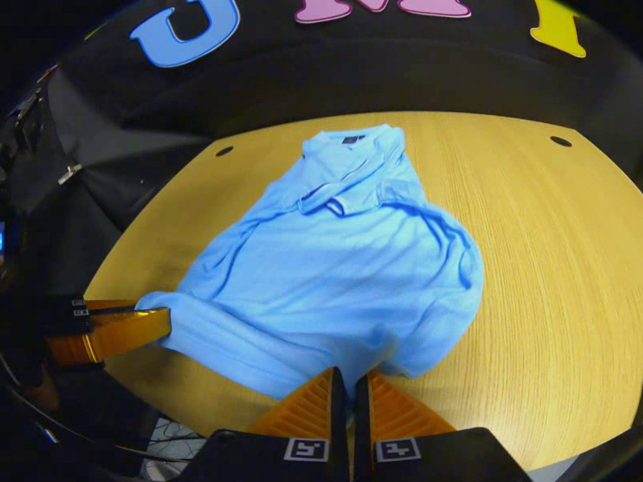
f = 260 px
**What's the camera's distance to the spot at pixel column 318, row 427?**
6.9 cm

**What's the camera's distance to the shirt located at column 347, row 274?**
23.9 cm

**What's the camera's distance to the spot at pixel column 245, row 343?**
16.7 cm

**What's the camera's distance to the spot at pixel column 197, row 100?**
57.1 cm

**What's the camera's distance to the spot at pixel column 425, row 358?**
15.5 cm

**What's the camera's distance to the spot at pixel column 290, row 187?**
35.7 cm

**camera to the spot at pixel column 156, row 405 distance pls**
17.8 cm

